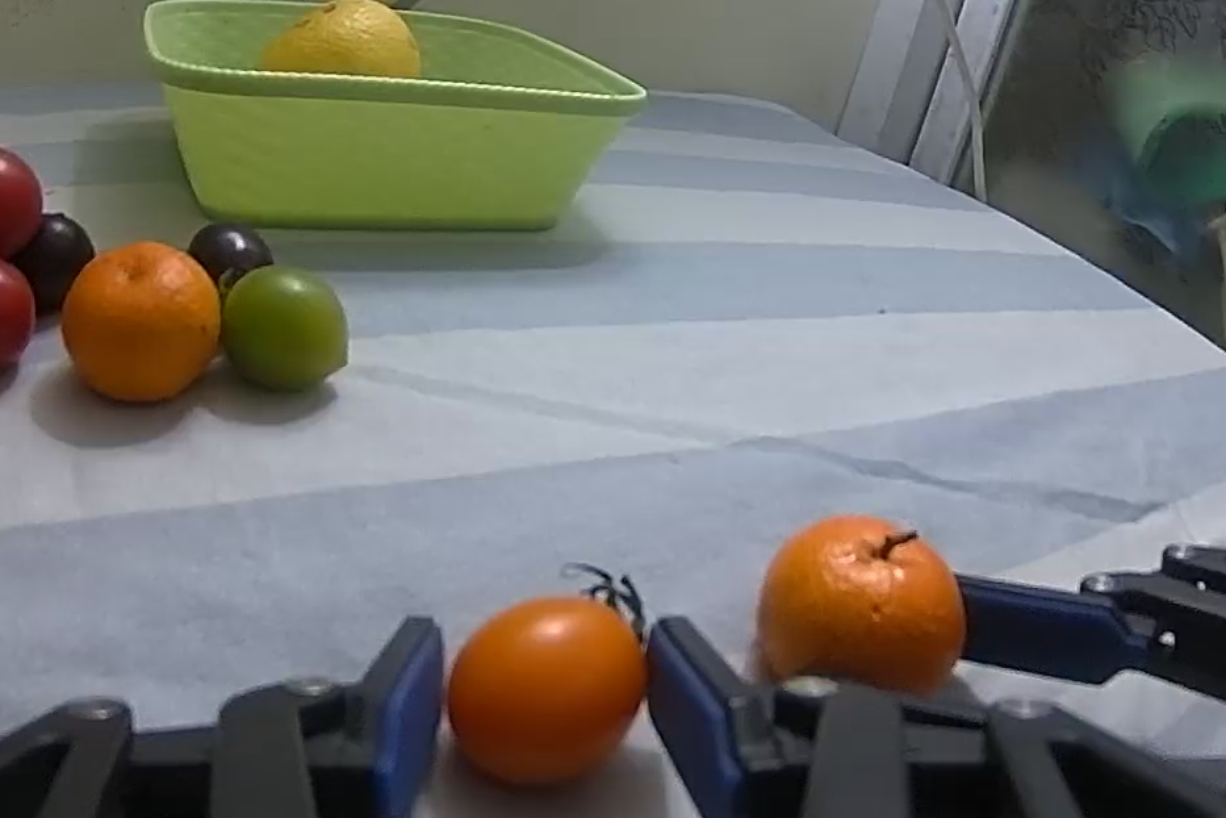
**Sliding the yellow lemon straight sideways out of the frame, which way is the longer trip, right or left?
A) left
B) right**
B

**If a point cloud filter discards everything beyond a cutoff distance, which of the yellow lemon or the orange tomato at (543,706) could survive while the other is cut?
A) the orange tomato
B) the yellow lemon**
A

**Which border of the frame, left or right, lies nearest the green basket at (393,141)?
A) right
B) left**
B

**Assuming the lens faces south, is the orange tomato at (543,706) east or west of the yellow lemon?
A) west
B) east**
A

